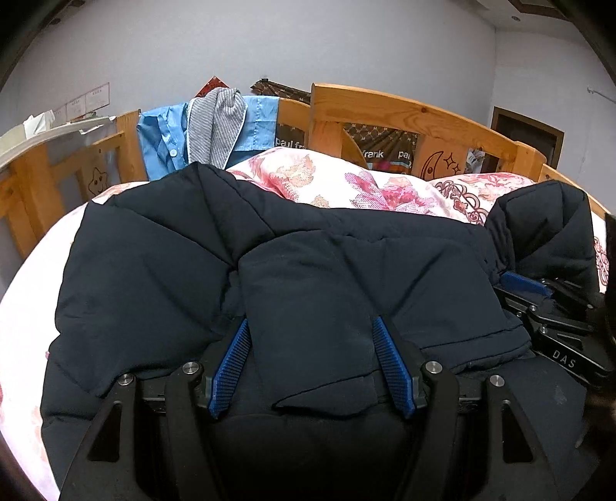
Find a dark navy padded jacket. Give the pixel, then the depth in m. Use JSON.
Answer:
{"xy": [153, 269], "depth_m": 0.103}

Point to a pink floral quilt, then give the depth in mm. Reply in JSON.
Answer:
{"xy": [346, 185], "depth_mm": 214}

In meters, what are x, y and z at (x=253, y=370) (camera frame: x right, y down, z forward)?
(-0.023, 0.045, 0.088)

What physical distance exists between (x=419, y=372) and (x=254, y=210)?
0.116m

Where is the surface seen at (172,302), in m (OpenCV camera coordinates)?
(-0.067, 0.021, 0.102)

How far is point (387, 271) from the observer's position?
0.125 m

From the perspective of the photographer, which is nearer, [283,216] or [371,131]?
[283,216]

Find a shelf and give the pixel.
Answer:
(51, 133)

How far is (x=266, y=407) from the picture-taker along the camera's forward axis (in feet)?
0.235

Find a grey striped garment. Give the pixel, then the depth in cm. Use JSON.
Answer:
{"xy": [216, 123], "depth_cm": 53.9}

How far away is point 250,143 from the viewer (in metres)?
0.598

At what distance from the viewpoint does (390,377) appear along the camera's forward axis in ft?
0.250

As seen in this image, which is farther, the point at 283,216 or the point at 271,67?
the point at 271,67

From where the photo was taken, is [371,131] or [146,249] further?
[371,131]

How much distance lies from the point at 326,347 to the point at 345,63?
6.657ft

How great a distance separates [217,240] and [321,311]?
7.6cm

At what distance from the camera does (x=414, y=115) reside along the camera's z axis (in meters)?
0.289

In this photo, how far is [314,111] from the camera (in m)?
0.273

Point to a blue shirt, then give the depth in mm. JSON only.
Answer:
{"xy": [166, 135], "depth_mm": 508}

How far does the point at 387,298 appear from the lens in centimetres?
11.9

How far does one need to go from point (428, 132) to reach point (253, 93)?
159.7 centimetres

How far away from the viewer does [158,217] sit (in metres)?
0.124

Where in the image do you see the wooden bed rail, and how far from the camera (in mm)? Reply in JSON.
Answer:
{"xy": [404, 112], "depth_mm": 286}
